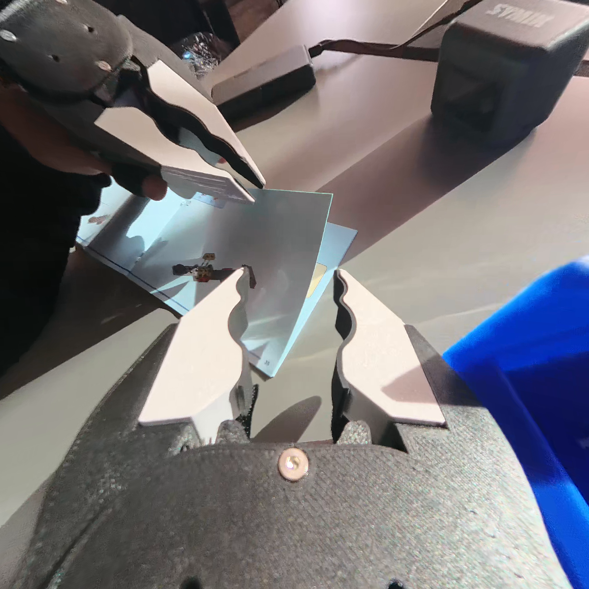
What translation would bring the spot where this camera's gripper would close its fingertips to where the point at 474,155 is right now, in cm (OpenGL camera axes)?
(13.9, 9.1, -3.5)

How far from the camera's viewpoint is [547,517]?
0.241 feet

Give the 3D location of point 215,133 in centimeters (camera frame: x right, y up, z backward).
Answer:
(-5.7, 11.5, -17.8)

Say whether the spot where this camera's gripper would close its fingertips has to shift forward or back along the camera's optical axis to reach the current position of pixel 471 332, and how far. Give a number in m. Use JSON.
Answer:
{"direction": "back", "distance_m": 0.071}

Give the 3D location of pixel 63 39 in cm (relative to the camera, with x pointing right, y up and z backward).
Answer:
(-13.4, 14.8, -14.3)

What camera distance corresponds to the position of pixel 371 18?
1.019 feet

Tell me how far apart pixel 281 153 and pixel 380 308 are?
0.224 meters

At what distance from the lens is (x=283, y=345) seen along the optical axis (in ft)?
0.570

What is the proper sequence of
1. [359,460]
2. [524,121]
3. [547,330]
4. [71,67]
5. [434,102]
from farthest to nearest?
[434,102], [524,121], [71,67], [547,330], [359,460]

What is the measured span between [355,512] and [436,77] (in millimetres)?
273

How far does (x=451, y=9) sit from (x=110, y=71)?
0.353 metres

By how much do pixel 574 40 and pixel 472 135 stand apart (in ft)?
0.196

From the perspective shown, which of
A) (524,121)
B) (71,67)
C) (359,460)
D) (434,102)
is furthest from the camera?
(434,102)

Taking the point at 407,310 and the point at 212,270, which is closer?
the point at 407,310

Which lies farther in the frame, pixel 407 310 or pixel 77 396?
pixel 77 396

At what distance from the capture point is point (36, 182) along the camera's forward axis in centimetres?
21.0

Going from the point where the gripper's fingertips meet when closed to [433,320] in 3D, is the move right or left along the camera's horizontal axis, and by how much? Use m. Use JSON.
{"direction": "right", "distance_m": 0.087}

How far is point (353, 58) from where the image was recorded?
11.35 inches

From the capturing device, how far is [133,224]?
25.0 centimetres

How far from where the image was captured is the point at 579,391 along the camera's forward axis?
0.117 metres

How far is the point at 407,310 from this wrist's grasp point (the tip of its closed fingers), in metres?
0.078

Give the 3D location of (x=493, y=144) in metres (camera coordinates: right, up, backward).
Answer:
(0.146, 0.110, -0.181)

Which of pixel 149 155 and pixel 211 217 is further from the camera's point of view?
pixel 211 217

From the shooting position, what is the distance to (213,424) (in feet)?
0.217

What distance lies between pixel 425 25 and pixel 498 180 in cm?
23.7

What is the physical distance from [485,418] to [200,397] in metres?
0.075

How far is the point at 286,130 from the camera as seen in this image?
271 mm
